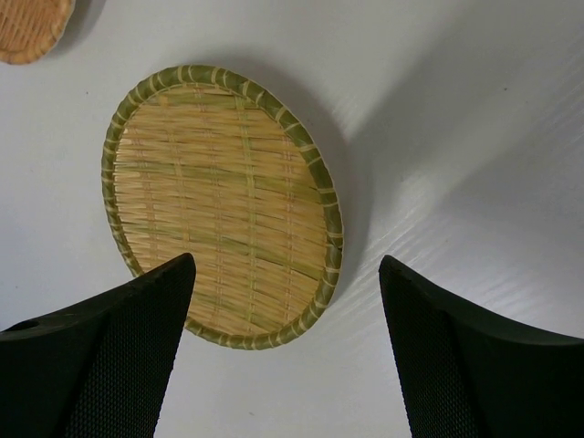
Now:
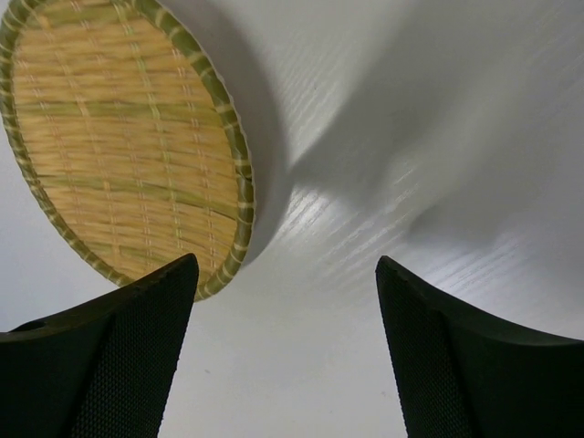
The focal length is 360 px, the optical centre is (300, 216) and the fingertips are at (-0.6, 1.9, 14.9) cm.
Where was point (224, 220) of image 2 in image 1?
[304, 279]
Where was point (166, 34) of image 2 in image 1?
[281, 126]
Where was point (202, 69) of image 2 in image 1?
[311, 158]
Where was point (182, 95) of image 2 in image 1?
[282, 172]
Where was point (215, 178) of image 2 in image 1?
[302, 242]
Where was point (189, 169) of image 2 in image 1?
[275, 231]
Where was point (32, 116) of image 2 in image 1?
[128, 171]
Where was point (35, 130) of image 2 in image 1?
[127, 184]
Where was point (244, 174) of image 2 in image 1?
[336, 245]
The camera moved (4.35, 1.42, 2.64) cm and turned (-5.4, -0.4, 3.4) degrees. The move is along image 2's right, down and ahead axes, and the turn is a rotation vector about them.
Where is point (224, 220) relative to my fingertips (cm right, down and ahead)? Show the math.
Same point in image 1: (304, 279)
Lens distortion: small
With the camera's turn undone = (304, 279) rotated by (5.4, 0.4, -3.4) degrees = (309, 244)
Disparity in x = 309 - 224 = 85 px
Pixels from centre = 309 - 300 = 9 px
Depth = (focal length × move right - pixels from centre × move ahead) / disparity = (360 × 4.35 - 9 × 2.64) / 85 = (1566 - 23.76) / 85 = 1542.24 / 85 = 18.1 cm
Right of the camera = (x - centre x) × depth / focal length = (224 - 300) × 18.1 / 360 = -3.8 cm
Down from the camera = (y - centre y) × depth / focal length = (220 - 216) × 18.1 / 360 = 0.2 cm
From the fingertips = (right, down, depth) - fingertips = (-3.8, 0.2, 18.1) - (-0.6, 1.9, 14.9) = (-3.2, -1.7, 3.2) cm
Between the fingers? no
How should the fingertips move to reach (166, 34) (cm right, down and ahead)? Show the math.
Same point in image 1: (281, 126)
Lens distortion: small
With the camera's turn undone = (281, 126) rotated by (5.4, 0.4, -3.4) degrees = (277, 90)
Disparity in x = 277 - 166 = 111 px
Pixels from centre = 277 - 300 = -23 px
Depth = (focal length × move right - pixels from centre × move ahead) / disparity = (360 × 4.35 - (-23) × 2.64) / 111 = (1566 - (-60.72)) / 111 = 1626.72 / 111 = 14.7 cm
Right of the camera = (x - centre x) × depth / focal length = (166 - 300) × 14.7 / 360 = -5.5 cm
Down from the camera = (y - centre y) × depth / focal length = (34 - 216) × 14.7 / 360 = -7.4 cm
From the fingertips = (right, down, depth) - fingertips = (-5.5, -7.4, 14.7) - (-0.6, 1.9, 14.9) = (-4.9, -9.3, -0.2) cm
Between the fingers? no
